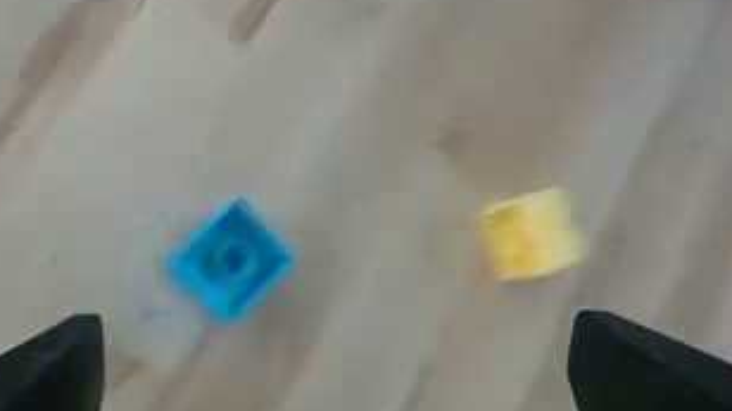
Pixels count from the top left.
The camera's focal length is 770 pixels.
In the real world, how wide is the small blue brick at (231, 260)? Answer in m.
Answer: 0.036 m.
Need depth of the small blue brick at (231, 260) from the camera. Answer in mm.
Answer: 282 mm.
